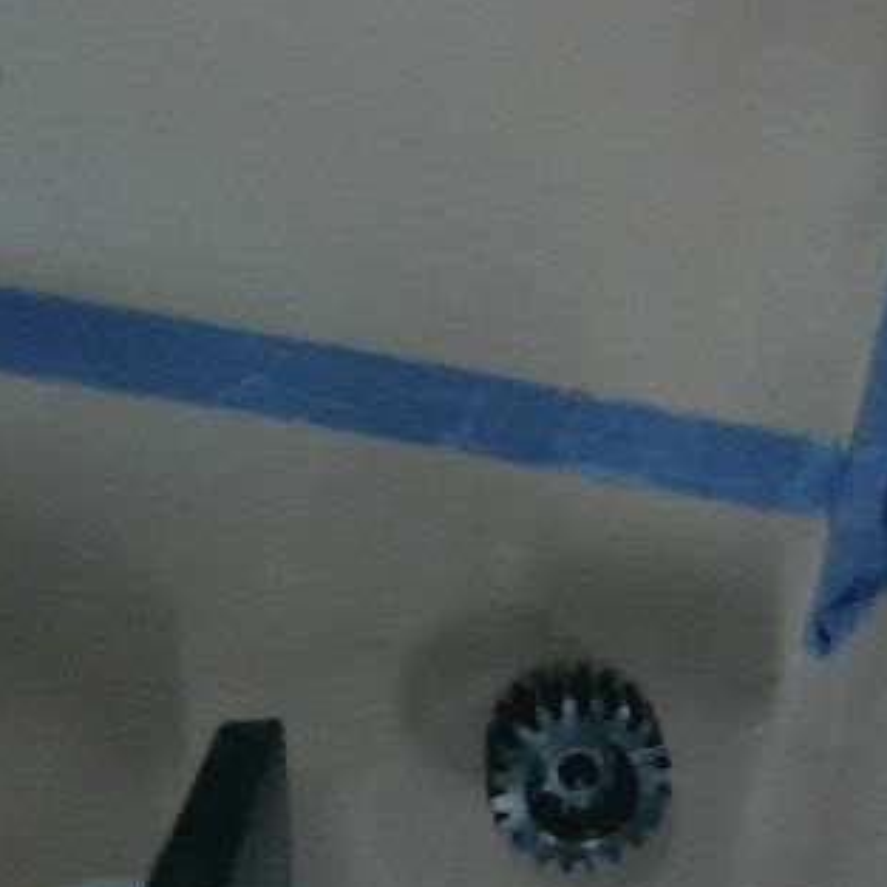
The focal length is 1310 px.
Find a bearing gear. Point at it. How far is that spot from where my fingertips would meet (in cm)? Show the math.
Where the fingertips would meet: pixel (599, 767), depth ~ 16.0 cm
Bearing gear: pixel (576, 758), depth ~ 15.9 cm
Forward = object depth - fingertip depth = 15.9 - 16.0 = -0.1 cm
Right of the fingertips ~ -0.3 cm
Down from the fingertips ~ -0.2 cm
Distance = sqrt(forward**2 + right**2 + down**2) = sqrt((-0.1)**2 + (-0.3)**2 + (-0.2)**2) = 0.4 cm
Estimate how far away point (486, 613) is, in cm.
16.0
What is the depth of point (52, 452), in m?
0.154
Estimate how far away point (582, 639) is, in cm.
16.2
